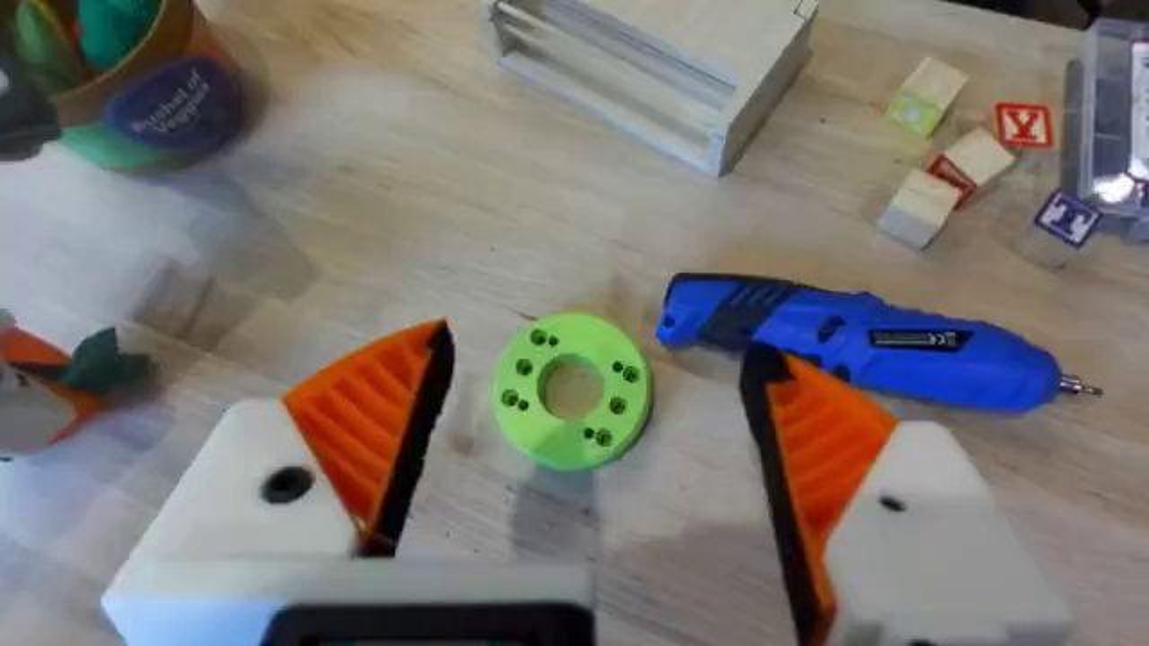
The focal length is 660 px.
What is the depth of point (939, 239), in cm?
39.7
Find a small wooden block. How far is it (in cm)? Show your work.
Position in the image: (1020, 124)
Edge pixels: (995, 124), (1051, 124)
Span in the image = 1051 − 995 = 56 px
True span ≈ 3.2 cm
Distance from the camera = focal length × true span / span in the image = 660 × 3.2 / 56 = 37.7 cm
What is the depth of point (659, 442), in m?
0.369
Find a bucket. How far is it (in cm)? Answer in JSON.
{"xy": [139, 94], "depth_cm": 38.6}
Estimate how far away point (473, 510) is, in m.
0.364
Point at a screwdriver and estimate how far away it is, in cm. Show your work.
Position in the image: (862, 338)
Edge pixels: (665, 298), (1078, 385)
Span in the image = √((1078 − 665)² + (385 − 298)²) = 422 px
True span ≈ 22.7 cm
Distance from the camera = focal length × true span / span in the image = 660 × 22.7 / 422 = 35.5 cm
